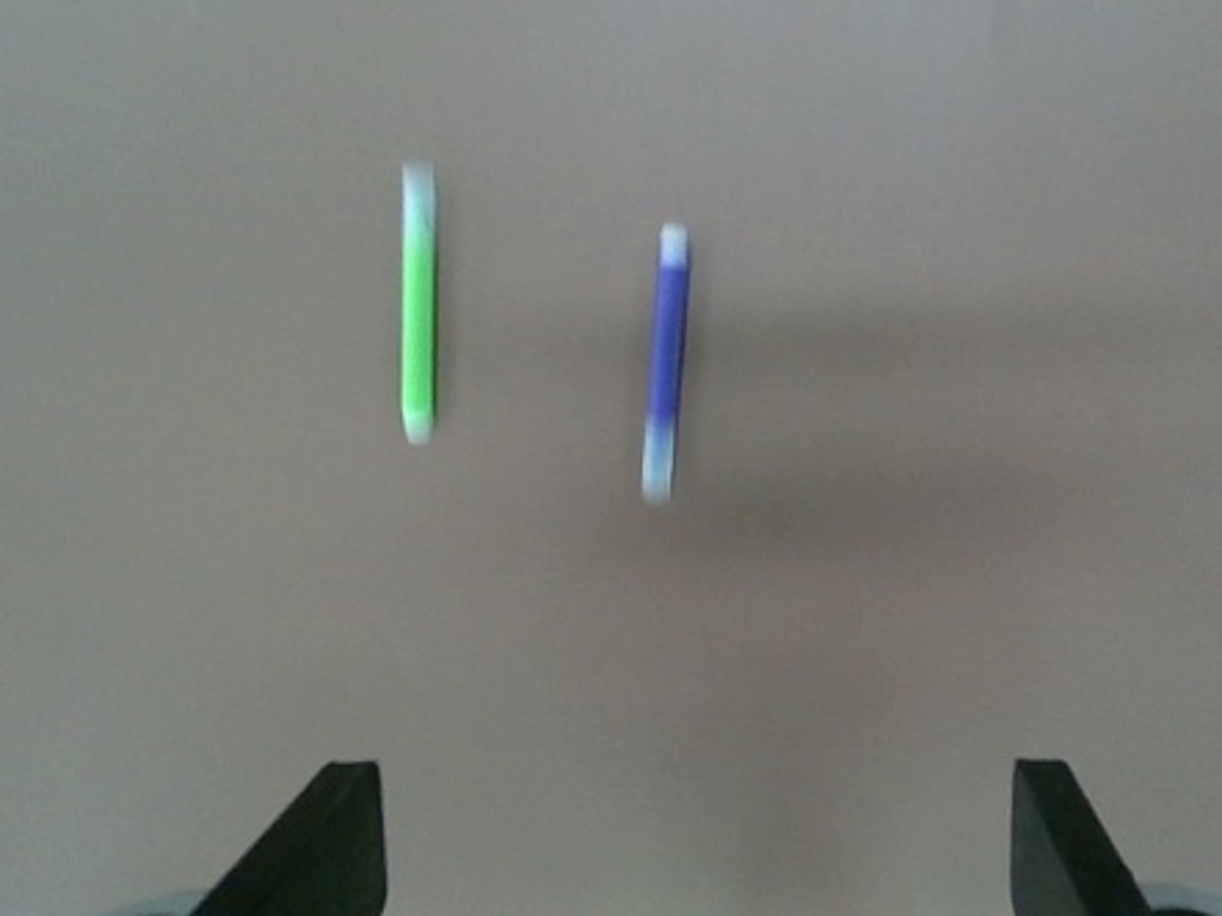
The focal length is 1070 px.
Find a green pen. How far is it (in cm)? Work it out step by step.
Location: (417, 175)
Opposite edges: (417, 164), (417, 442)
Span in the image = 442 - 164 = 278 px
Real span ≈ 14.6 cm
Depth = focal length * real span / span in the image = 1070 * 14.6 / 278 = 56.2 cm
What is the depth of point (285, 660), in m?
0.609
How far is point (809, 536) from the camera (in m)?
0.565
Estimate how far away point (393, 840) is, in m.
0.634
